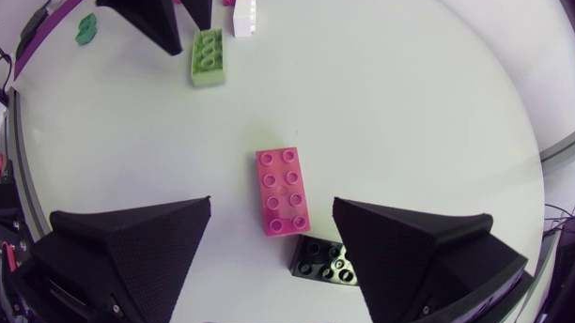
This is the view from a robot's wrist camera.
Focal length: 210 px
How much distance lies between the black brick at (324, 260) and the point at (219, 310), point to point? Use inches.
3.7 inches

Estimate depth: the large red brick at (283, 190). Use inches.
5.9 inches

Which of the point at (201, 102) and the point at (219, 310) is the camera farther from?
The point at (201, 102)

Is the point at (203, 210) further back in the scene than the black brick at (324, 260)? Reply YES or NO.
NO

